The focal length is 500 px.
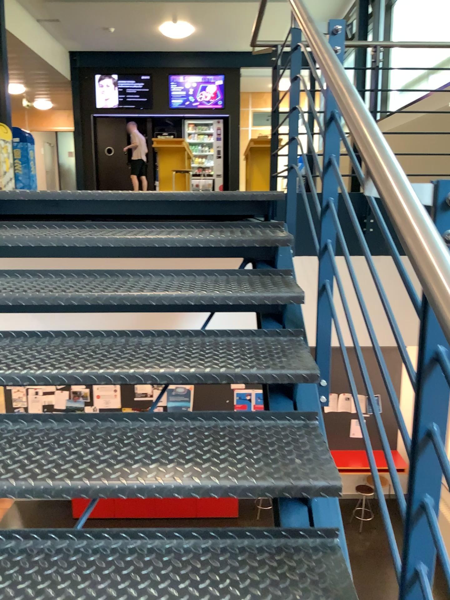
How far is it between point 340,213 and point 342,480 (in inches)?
31.1

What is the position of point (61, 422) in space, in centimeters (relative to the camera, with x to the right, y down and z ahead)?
(-48, 38, 147)

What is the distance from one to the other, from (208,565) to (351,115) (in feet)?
3.28

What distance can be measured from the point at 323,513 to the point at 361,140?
0.93 m

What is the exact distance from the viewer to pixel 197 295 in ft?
5.72

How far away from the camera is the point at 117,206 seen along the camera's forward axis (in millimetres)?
2303

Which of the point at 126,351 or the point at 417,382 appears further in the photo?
the point at 126,351

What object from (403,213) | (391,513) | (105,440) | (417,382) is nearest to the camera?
(403,213)

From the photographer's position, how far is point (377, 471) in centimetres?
114

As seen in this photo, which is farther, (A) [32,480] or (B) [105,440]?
(B) [105,440]

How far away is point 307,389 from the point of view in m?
1.54

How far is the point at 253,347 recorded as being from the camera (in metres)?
1.62

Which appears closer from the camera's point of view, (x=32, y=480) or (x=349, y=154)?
(x=32, y=480)

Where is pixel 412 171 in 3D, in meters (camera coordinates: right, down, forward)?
(1.28, -0.83, 3.41)

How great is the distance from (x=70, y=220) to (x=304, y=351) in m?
1.26

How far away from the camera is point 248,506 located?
131cm

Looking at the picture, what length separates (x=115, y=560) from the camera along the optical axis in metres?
1.15

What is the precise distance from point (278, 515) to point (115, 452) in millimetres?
456

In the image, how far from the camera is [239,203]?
2.32 metres

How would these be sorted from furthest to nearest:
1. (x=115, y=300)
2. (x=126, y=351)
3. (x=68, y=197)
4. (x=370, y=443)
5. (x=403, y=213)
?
(x=68, y=197) > (x=115, y=300) > (x=126, y=351) > (x=370, y=443) > (x=403, y=213)

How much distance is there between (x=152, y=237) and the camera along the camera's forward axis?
2.14 meters

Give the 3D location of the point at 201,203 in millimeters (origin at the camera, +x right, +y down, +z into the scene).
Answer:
(-104, -414, 2316)

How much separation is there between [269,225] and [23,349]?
45.5 inches
